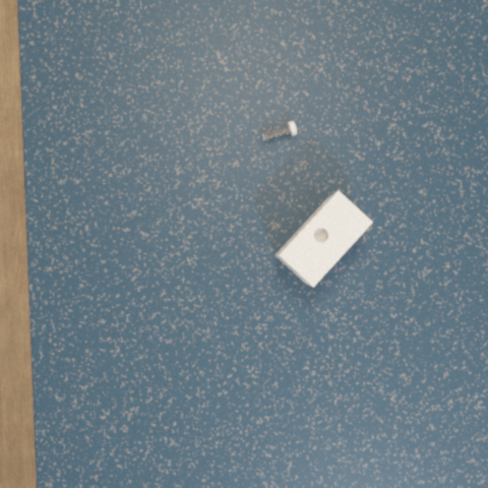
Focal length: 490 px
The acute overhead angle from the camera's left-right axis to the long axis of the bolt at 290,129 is 17°.
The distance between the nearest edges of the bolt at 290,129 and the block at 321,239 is 5.7 cm.
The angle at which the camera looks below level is 89°.
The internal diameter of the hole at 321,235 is 1.1 cm.
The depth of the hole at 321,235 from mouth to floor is 0.7 cm.
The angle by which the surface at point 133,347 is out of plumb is 90°.
